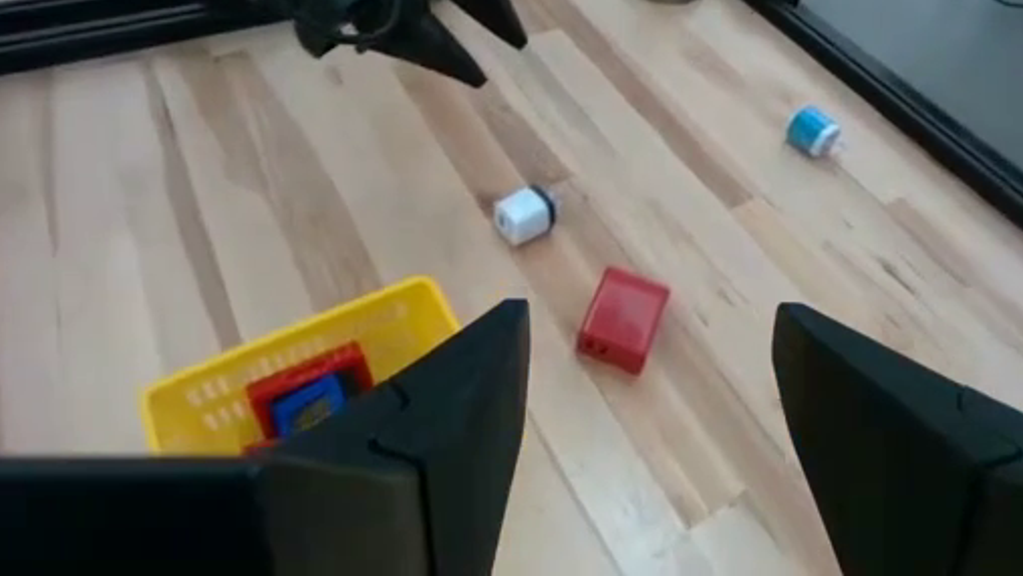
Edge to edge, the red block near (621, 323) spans 1.7 inches.
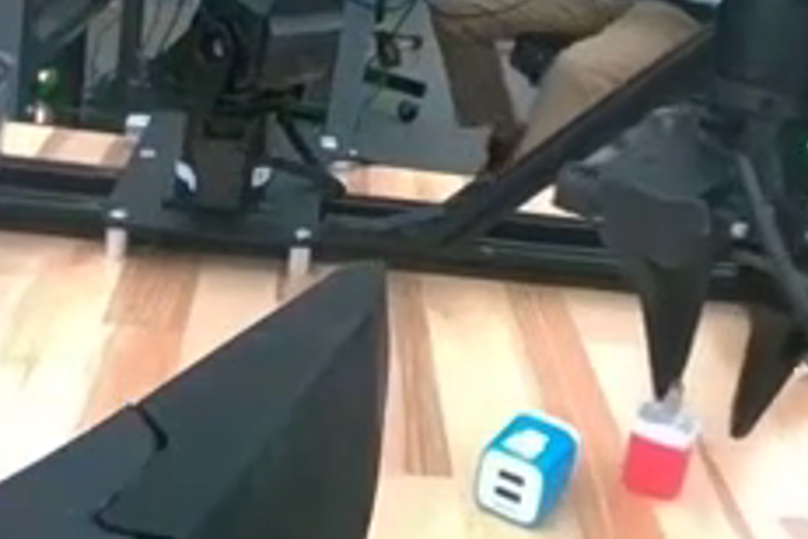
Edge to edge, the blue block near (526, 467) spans 1.5 inches.
